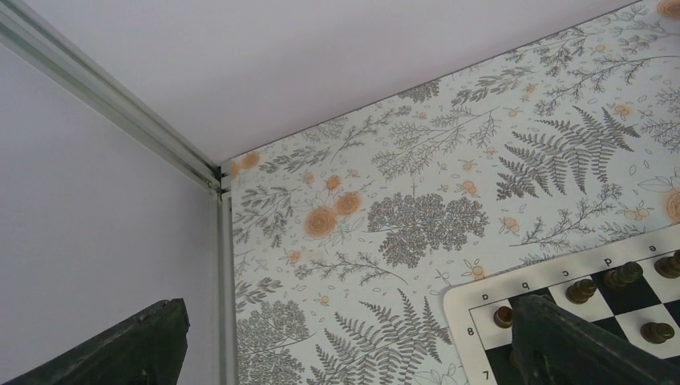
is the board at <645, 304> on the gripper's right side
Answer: yep
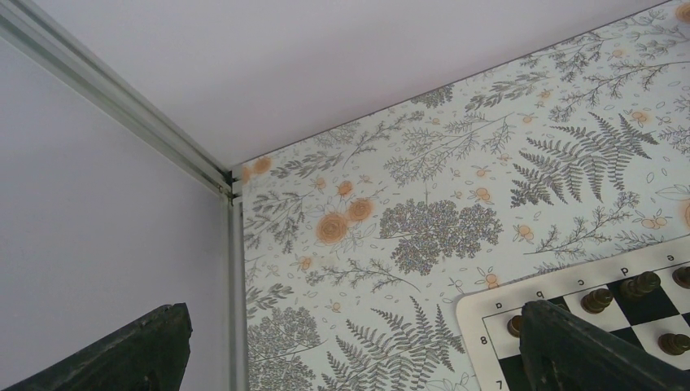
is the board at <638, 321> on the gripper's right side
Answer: yep
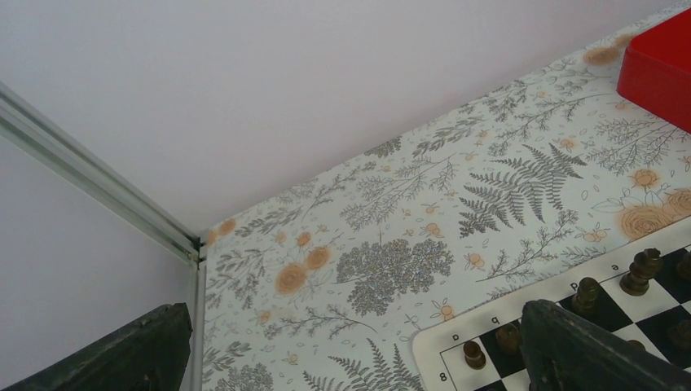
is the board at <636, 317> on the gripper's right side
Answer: yep
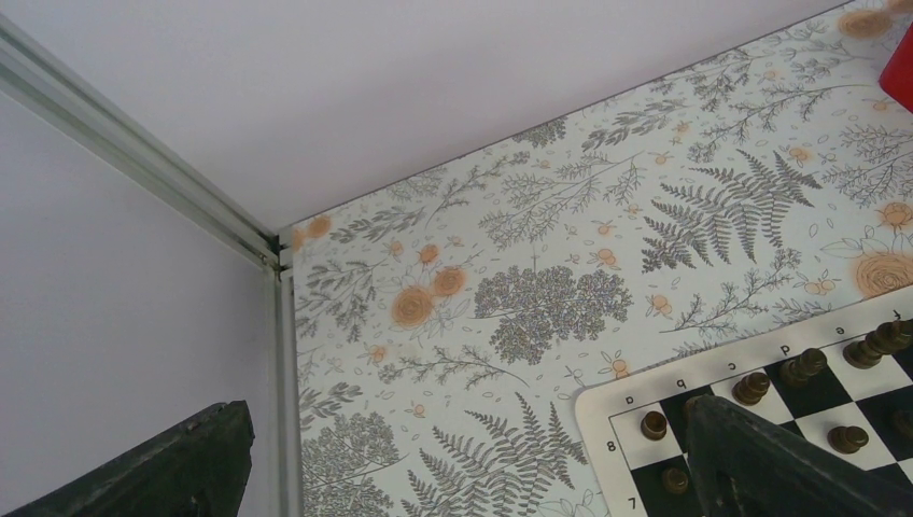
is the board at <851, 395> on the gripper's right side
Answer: yep
